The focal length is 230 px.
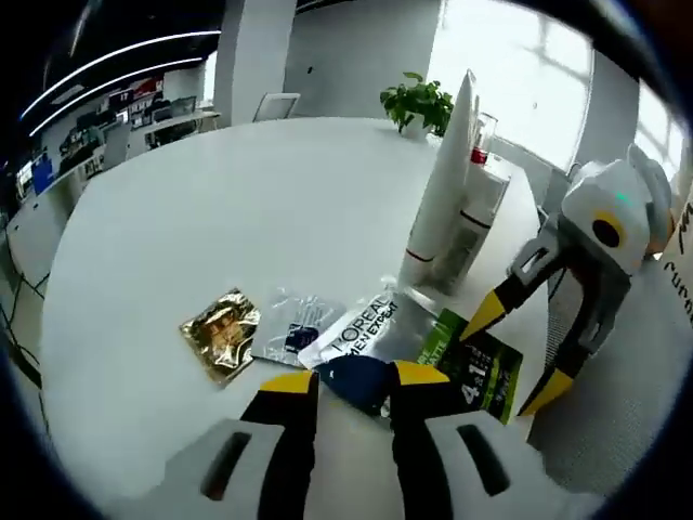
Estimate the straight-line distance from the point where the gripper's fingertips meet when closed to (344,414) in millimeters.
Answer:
46

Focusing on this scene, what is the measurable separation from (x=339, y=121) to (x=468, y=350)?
1.20m

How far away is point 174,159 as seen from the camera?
443 millimetres

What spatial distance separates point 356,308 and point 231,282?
0.11 m

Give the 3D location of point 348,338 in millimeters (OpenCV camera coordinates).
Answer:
(-3, 58, 160)

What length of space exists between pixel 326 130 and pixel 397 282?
0.77 meters

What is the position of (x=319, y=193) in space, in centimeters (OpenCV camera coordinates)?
(-4.7, -9.8, 33.2)

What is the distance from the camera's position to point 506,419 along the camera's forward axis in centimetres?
11.1

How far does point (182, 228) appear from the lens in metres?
0.23

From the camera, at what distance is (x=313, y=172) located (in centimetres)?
39.5

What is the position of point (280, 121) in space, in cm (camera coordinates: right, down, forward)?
(-33.3, -64.6, 90.4)

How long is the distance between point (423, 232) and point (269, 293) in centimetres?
13.7

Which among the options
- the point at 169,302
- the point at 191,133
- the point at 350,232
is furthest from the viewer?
the point at 191,133

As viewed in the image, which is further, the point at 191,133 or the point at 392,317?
the point at 191,133

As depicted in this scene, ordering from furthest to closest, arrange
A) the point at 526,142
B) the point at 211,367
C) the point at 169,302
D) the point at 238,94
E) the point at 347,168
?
1. the point at 238,94
2. the point at 526,142
3. the point at 347,168
4. the point at 169,302
5. the point at 211,367

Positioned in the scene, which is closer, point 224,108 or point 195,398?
point 195,398

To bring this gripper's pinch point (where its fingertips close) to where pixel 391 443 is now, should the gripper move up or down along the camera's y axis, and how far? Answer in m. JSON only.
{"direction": "down", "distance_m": 0.062}

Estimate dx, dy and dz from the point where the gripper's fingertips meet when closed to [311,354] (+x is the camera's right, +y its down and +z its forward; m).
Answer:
(-0.025, 0.015, 0.022)

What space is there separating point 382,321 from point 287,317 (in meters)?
0.07

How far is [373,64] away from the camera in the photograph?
1989 millimetres

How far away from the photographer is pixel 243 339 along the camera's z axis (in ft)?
0.48

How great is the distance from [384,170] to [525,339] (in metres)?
0.41

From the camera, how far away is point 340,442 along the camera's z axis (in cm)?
10.3

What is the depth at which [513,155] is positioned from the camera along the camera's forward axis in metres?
1.69

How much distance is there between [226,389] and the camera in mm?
116

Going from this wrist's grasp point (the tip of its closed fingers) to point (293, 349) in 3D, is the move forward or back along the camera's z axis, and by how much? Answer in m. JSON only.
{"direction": "forward", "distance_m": 0.023}
